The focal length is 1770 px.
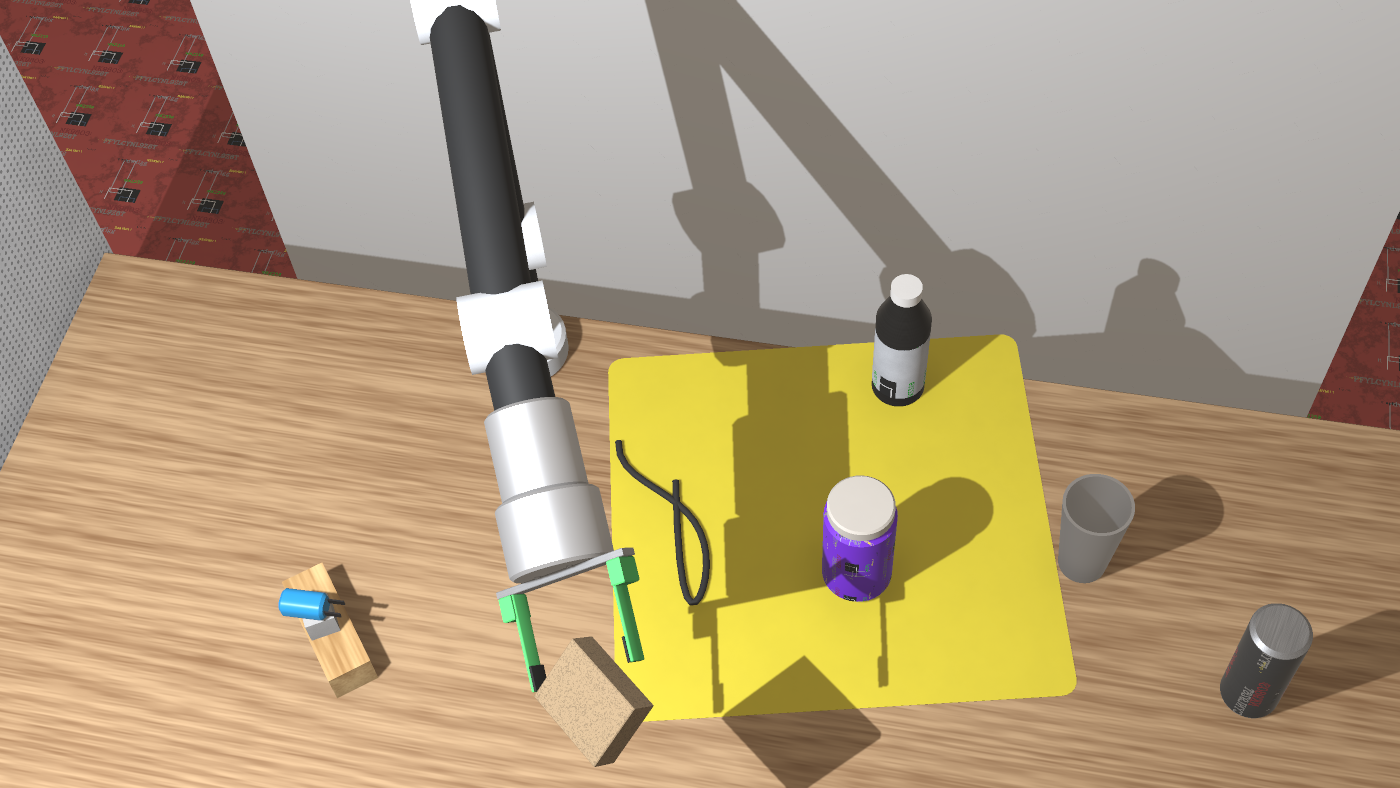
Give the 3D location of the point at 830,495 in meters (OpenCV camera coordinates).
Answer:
(0.118, 0.092, 1.603)

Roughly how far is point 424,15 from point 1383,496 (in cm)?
102.1

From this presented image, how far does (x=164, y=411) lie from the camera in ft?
6.063

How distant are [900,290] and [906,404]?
16.8 centimetres

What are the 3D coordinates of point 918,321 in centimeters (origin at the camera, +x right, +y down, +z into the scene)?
(21.0, -7.0, 170.6)

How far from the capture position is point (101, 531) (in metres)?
1.772

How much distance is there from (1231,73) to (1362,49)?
134 mm

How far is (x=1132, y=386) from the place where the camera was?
94.86 inches

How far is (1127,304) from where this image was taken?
226.4cm

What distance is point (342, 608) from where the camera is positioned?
1.670 metres

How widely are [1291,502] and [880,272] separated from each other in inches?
28.42

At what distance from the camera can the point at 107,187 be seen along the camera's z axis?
3.038 meters

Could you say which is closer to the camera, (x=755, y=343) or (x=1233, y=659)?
(x=1233, y=659)

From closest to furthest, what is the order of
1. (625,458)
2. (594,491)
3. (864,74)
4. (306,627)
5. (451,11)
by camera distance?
(594,491) < (451,11) < (306,627) < (625,458) < (864,74)

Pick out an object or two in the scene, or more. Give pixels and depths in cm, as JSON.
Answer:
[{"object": "bottle", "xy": [901, 343], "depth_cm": 171.8}, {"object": "plug", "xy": [306, 604], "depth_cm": 161.6}]

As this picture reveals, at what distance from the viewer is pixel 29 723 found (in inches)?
65.37

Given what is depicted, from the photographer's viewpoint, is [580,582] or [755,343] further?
[755,343]

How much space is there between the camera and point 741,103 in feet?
6.861
